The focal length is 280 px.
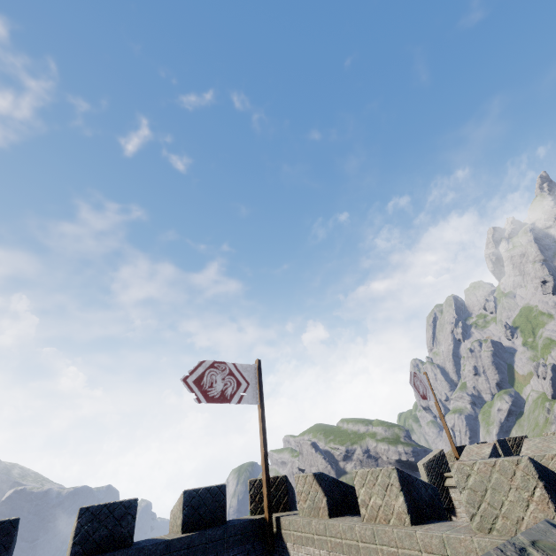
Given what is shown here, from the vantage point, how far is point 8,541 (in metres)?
6.14

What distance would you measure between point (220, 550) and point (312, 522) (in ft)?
9.28

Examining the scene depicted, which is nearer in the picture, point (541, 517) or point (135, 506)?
point (541, 517)

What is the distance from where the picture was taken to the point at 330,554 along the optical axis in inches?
259

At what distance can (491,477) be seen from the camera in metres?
4.63

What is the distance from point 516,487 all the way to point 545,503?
1.13 feet

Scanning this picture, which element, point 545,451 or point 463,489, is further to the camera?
point 545,451

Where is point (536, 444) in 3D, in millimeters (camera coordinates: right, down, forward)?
(10357, 6903, 11281)

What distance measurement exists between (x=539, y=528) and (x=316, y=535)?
8074 millimetres

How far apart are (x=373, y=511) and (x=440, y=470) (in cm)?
1055

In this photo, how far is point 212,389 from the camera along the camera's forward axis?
9.38 meters

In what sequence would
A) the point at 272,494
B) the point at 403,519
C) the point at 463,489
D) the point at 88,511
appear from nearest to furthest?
1. the point at 463,489
2. the point at 403,519
3. the point at 88,511
4. the point at 272,494

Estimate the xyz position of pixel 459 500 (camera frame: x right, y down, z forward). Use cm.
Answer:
(831, 1050, 1292)

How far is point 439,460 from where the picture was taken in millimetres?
13996

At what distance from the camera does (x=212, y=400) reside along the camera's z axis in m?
9.22

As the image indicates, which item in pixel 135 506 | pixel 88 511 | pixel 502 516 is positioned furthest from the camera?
pixel 135 506

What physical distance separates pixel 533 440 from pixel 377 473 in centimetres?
1017

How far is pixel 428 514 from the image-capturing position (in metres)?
5.83

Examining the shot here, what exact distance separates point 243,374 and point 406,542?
6.44 m

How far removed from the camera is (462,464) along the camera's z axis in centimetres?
502

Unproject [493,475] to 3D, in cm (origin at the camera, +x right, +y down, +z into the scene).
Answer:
(354, 334, 462)

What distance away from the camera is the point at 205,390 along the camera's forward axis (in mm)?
9244

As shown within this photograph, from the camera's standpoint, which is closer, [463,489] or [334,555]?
[463,489]
